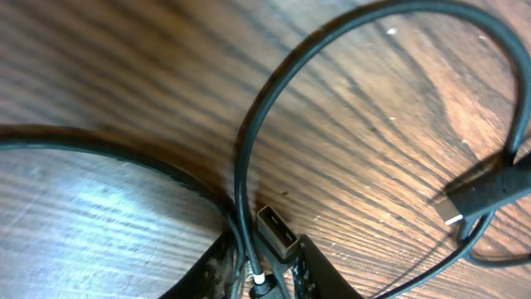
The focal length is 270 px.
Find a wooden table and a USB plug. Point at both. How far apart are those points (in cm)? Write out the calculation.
Wooden table: at (125, 75), depth ≈ 5.7 cm
USB plug: at (275, 235), depth ≈ 8.1 cm
Gap in the image plane ≈ 5.3 cm
Depth gap = 8.1 − 5.7 = 2.4 cm
Distance = √(gap in the image plane² + depth gap²) = √(5.3² + 2.4²) = 5.8 cm
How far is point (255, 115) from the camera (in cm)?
6.9
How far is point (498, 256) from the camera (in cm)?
15.1
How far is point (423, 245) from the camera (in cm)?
12.5
